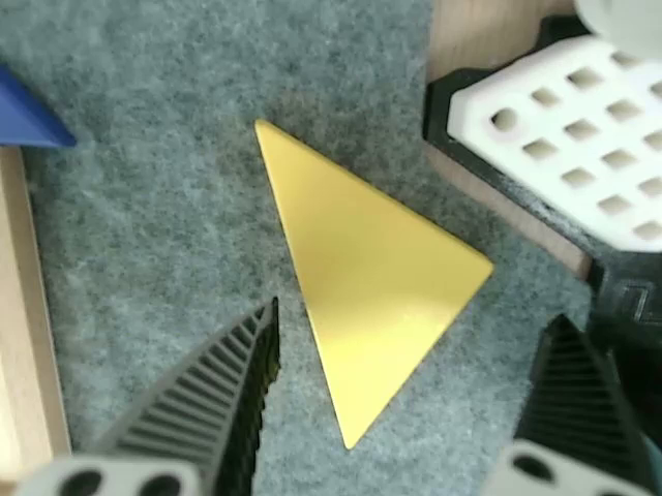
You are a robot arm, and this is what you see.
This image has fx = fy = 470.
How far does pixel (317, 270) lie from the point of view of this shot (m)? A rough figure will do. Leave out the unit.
0.12
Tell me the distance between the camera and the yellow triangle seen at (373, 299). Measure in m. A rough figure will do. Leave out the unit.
0.12
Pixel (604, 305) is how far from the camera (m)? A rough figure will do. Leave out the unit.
0.12
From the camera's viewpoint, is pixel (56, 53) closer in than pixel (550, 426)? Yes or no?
No.
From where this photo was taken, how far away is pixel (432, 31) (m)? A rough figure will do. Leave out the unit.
0.11
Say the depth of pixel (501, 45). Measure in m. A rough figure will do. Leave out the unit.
0.11
